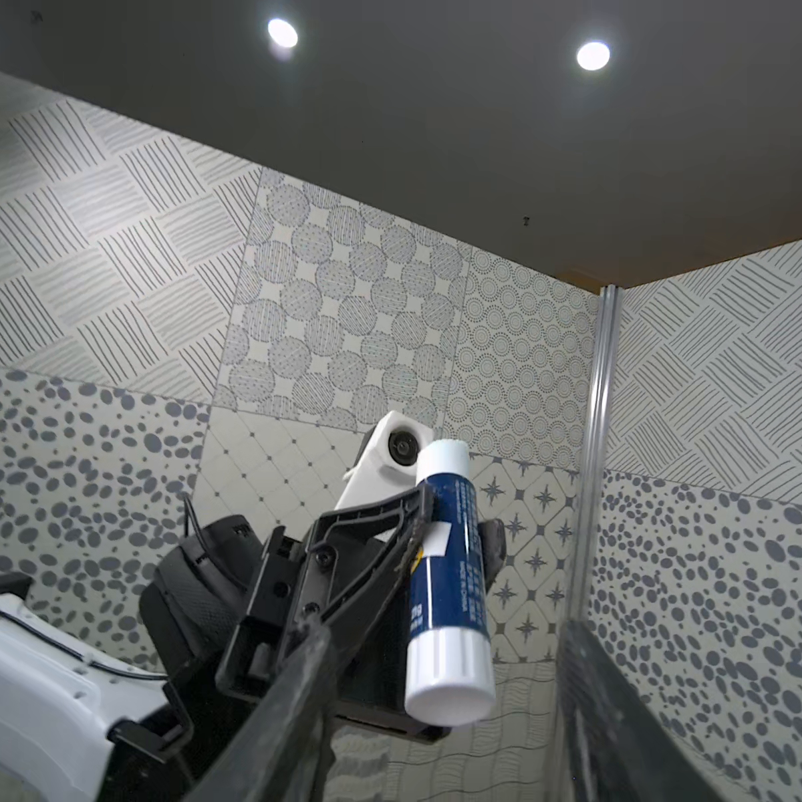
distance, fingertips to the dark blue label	1.7 inches
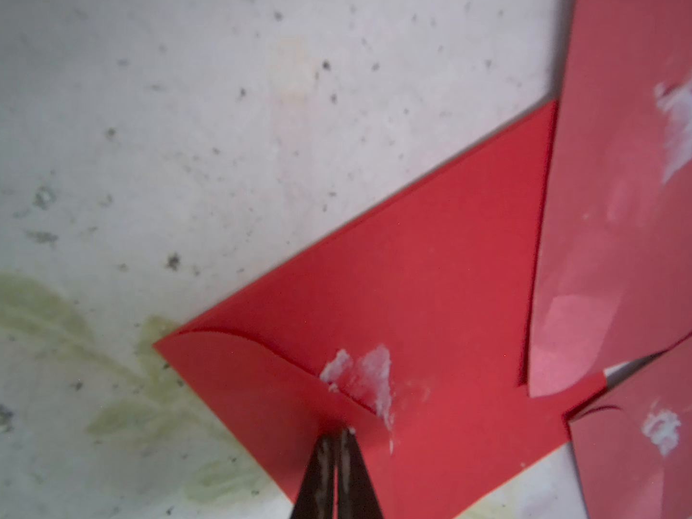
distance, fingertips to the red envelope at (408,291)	2.0 inches
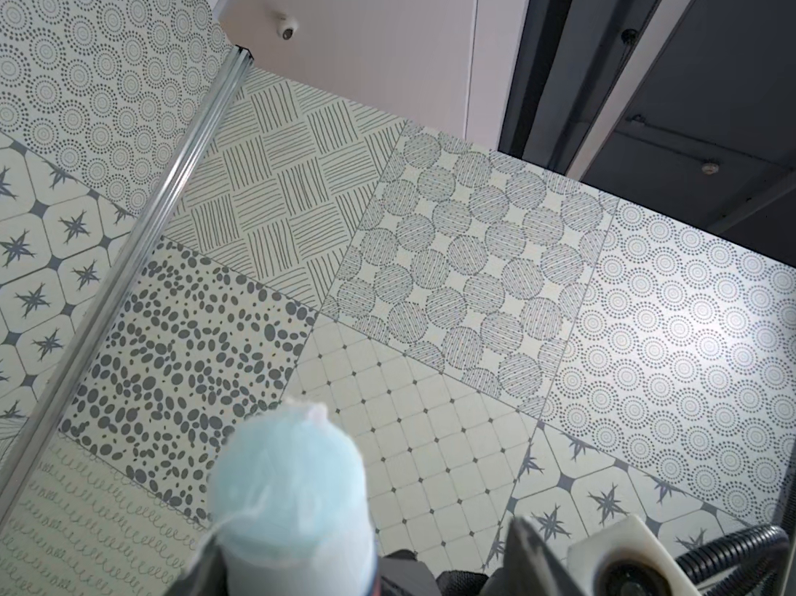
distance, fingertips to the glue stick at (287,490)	1.5 inches
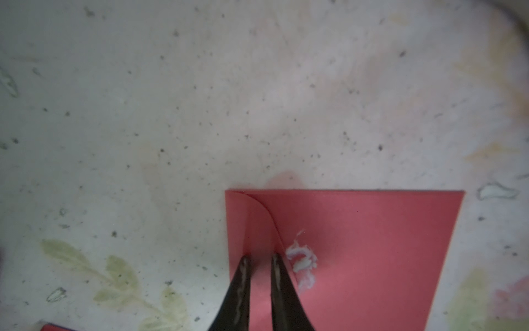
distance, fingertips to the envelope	2.1 inches
